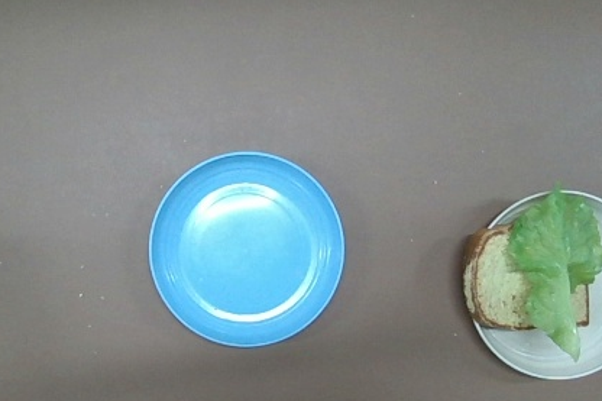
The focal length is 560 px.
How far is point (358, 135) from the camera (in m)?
0.596
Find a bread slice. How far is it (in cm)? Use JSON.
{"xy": [494, 283], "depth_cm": 55.9}
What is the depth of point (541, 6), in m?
0.597
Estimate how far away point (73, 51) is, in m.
0.586
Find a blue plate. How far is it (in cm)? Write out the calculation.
Position in the image: (245, 251)
Edges: (149, 249), (343, 249)
Size in pixels = 343 - 149 = 194 px
True size ≈ 19.9 cm
Distance = focal length × true size / size in pixels = 560 × 19.9 / 194 = 57.4 cm
